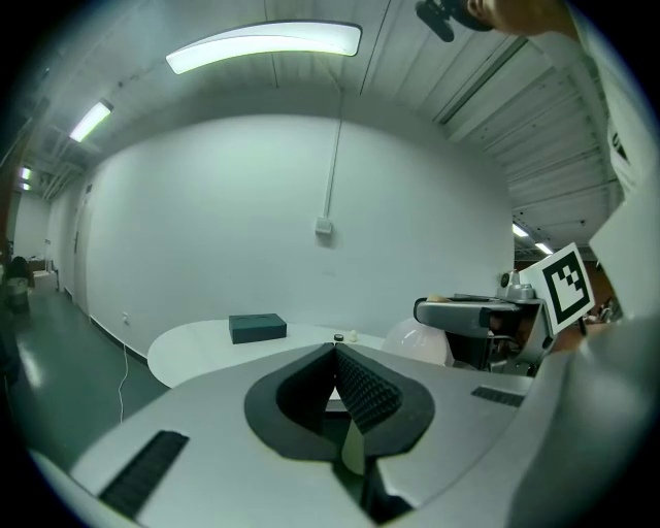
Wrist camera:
At what distance from the camera does the table @ 197,345 appear? Tell me briefly.
Roughly 455 millimetres.
How far from the camera would you say the point at 245,208 is? Tell me briefly.
That's 839 millimetres.
What's the depth of the point at 391,135 in this frame? Tell me briefly.
Depth: 905 millimetres.
